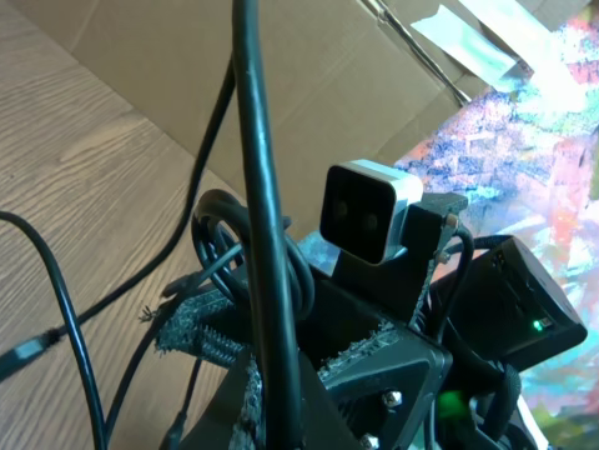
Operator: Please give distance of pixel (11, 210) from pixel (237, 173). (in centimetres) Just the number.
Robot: 44.3
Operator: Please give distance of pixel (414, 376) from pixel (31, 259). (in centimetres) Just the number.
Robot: 46.3
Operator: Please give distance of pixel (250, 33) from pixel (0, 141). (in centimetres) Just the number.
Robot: 58.0
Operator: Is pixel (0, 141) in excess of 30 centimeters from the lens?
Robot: Yep
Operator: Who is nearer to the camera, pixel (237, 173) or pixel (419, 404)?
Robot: pixel (419, 404)
